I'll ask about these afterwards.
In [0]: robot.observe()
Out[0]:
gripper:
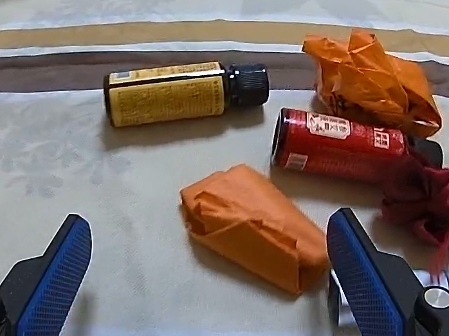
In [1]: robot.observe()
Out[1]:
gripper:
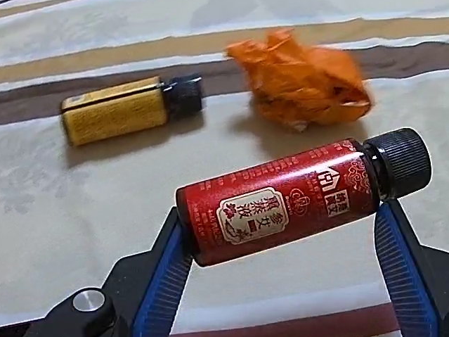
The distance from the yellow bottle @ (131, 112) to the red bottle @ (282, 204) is 12cm.
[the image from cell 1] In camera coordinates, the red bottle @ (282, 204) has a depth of 11cm.
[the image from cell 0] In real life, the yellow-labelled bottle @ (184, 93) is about 7cm long.
